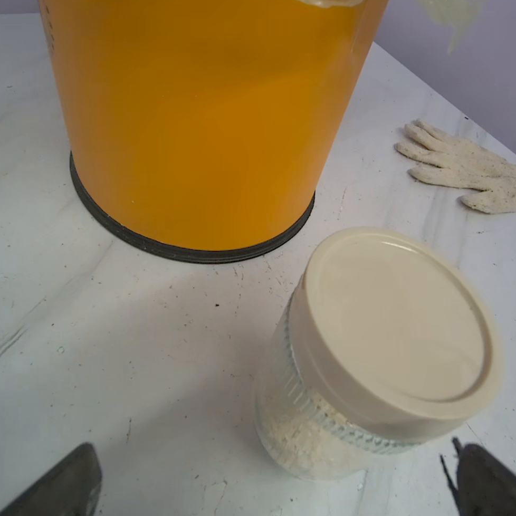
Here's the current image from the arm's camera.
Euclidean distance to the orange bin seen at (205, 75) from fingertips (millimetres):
174
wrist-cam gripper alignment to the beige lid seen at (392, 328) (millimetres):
39 to the right, then 10 up
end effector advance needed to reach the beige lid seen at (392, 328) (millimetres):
43
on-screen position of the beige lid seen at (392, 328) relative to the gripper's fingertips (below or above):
above
